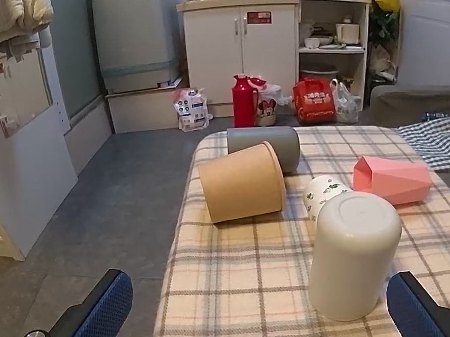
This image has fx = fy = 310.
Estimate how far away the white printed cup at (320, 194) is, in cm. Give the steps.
Physical size ≈ 4.8 cm
Opposite edges: (305, 208), (336, 180)
Size in pixels = √((336 - 305)² + (208 - 180)²) = 42 px
Distance from the camera = focal length · physical size / size in pixels = 310 · 4.8 / 42 = 35.4 cm
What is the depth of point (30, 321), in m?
0.755
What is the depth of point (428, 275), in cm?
29.5
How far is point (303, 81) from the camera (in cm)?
189.8
